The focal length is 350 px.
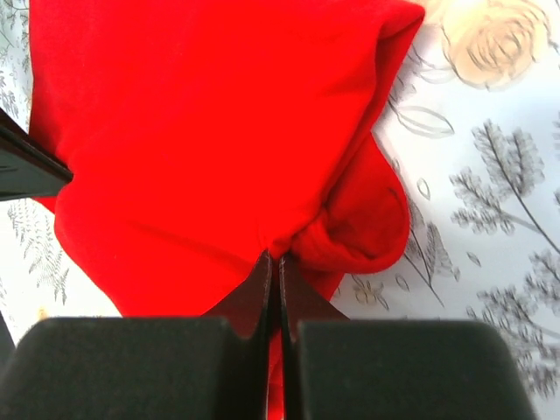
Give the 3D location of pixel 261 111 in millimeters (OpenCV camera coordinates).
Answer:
(-8, -45, 152)

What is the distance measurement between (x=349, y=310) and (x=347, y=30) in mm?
111

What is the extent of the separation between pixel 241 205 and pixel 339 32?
83 mm

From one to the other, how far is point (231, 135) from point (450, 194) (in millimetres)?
98

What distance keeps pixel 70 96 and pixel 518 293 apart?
26.7cm

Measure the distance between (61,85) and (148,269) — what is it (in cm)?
14.3

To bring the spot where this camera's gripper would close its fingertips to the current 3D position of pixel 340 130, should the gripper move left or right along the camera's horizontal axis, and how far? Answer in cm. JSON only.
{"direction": "right", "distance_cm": 2.4}

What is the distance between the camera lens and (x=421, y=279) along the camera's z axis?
0.421 ft

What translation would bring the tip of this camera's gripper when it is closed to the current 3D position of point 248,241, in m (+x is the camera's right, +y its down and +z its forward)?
(-0.013, -0.007, 0.011)

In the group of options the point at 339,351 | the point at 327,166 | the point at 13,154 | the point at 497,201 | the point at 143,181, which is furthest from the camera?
the point at 13,154

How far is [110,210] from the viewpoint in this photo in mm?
210

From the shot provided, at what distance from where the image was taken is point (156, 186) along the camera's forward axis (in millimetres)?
191

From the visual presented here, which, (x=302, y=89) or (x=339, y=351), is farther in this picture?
(x=302, y=89)

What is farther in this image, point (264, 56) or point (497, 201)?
point (264, 56)

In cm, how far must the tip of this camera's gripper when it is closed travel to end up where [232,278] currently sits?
3.1

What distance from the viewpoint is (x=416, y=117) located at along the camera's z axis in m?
0.123

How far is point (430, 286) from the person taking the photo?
127mm

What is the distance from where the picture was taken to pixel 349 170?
13.4 cm

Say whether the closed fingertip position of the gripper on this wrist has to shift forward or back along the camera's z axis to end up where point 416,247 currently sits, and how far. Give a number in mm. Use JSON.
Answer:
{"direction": "back", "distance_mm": 21}

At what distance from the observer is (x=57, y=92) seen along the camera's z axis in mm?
233

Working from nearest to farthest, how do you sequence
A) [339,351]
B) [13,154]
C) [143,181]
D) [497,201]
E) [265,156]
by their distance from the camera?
[339,351]
[497,201]
[265,156]
[143,181]
[13,154]

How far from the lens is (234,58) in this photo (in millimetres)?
156

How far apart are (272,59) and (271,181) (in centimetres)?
5.2

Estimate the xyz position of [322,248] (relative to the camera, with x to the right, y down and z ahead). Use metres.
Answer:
(0.016, 0.013, 0.132)

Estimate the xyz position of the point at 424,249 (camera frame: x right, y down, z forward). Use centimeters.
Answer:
(5.3, 1.3, 12.6)

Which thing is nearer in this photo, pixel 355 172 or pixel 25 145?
pixel 355 172

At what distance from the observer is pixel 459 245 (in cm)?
11.9
